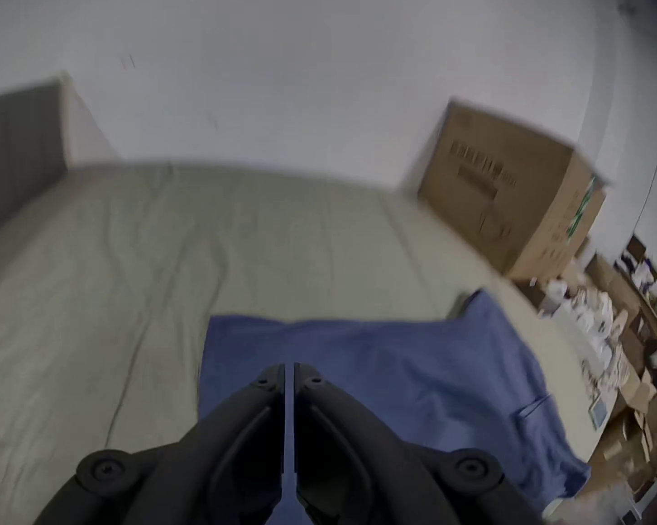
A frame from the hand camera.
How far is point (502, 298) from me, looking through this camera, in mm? Point (502, 298) sits about 626 millimetres away.
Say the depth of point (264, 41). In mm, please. Roughly 610 millimetres.
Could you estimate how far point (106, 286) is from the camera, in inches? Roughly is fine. Roughly 11 inches.
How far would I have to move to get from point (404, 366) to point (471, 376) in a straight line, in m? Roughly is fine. It comes to 0.14 metres.
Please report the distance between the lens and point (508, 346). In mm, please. It's about 459 millimetres away.
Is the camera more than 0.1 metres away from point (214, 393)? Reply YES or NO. YES
